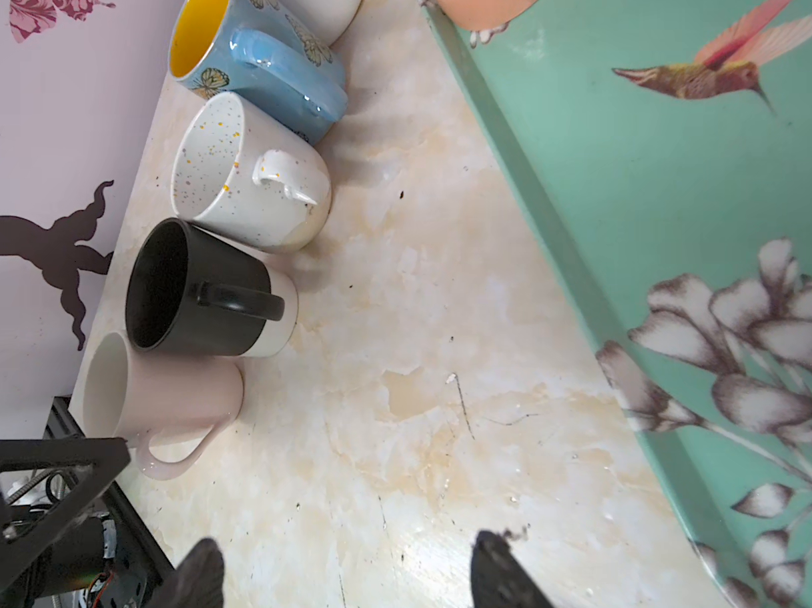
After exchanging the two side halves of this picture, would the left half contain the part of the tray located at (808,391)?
Yes.
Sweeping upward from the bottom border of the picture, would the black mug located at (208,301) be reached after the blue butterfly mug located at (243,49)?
No.
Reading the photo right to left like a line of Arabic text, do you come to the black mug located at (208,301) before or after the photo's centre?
After.
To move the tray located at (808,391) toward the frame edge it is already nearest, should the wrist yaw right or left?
Left.
